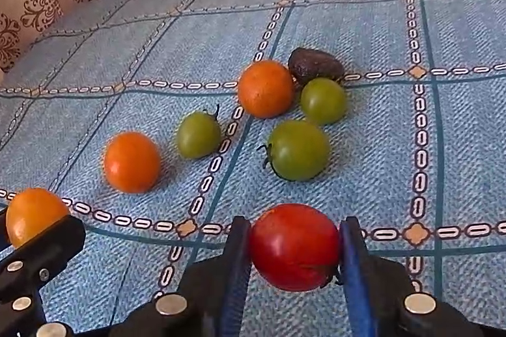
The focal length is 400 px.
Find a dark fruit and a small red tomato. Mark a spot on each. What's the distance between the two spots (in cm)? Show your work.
Dark fruit: at (309, 62), depth ~ 26.5 cm
Small red tomato: at (294, 244), depth ~ 10.7 cm
Offset in the image plane ~ 7.7 cm
Depth offset = 26.5 - 10.7 = 15.8 cm
Straight-line distance = sqrt(offset in the image plane**2 + depth offset**2) = sqrt(7.7**2 + 15.8**2) = 17.6 cm
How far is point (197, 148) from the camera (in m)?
0.25
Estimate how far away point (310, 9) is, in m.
0.37
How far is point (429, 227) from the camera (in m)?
0.19
